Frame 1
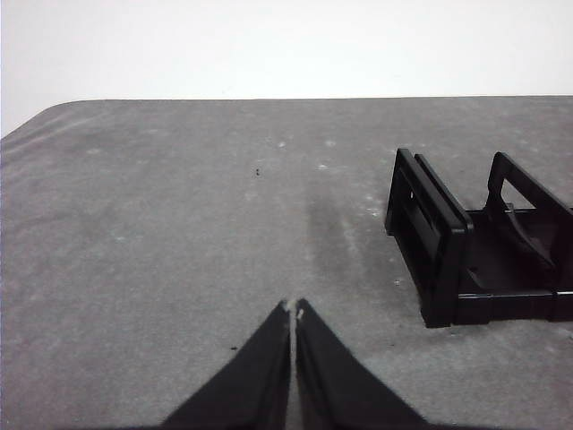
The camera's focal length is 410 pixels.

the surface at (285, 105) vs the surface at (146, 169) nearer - The surface at (146, 169)
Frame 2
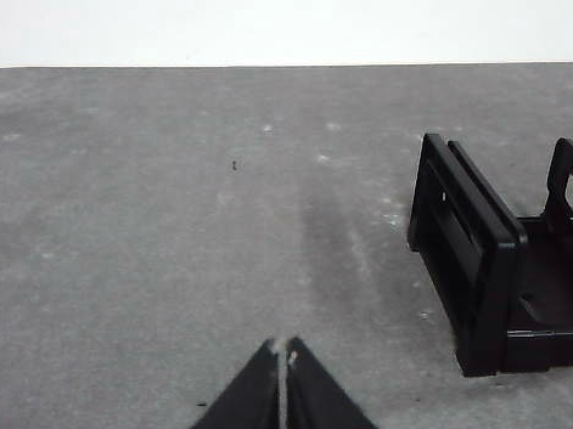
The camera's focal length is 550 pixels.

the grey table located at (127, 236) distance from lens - 15 inches
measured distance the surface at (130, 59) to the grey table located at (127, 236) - 16 inches
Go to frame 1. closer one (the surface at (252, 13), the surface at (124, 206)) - The surface at (124, 206)
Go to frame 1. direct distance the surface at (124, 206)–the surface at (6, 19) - 18 inches
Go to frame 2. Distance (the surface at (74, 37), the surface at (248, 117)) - 11 inches
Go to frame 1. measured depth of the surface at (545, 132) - 22 inches
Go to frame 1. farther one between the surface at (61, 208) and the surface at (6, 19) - The surface at (6, 19)
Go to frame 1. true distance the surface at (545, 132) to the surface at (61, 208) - 24 inches
